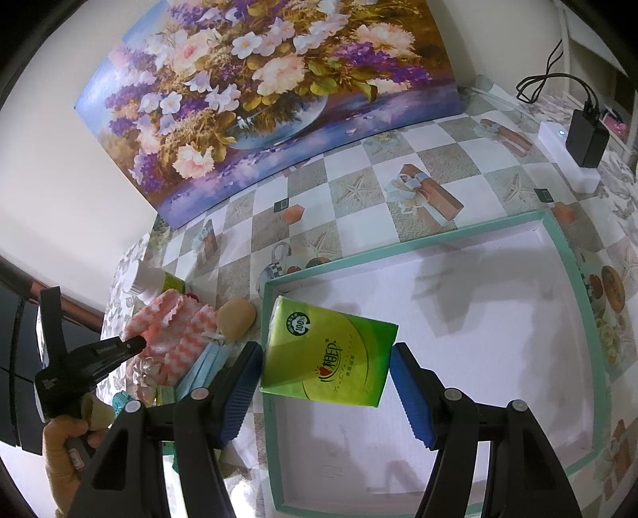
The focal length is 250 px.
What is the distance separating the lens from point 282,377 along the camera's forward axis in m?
0.104

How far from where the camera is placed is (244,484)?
19.1cm

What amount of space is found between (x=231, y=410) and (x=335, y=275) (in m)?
0.179

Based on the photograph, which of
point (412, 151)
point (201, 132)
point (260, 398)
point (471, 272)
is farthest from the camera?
point (201, 132)

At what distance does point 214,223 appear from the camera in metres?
0.388

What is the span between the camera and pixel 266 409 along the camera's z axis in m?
0.191

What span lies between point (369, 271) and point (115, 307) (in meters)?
0.664

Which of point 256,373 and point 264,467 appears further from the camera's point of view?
point 264,467

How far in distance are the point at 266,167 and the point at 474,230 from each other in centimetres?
31.9

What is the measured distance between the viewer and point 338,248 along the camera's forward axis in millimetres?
260

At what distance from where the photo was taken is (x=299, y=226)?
11.61 inches

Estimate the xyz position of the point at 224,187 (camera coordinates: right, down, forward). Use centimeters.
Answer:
(-17.4, -16.5, 38.5)

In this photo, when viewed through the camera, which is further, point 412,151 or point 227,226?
point 227,226

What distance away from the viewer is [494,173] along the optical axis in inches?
8.31

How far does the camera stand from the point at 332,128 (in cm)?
31.1

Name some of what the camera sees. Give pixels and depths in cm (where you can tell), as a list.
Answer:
- teal-rimmed white tray (574,279)
- white power strip (582,178)
- green tissue pack (331,359): 10.8 cm
- flower painting (259,92): 26.1 cm

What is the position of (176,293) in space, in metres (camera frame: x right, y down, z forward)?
(-0.196, 0.017, 0.286)

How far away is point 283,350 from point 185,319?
234mm
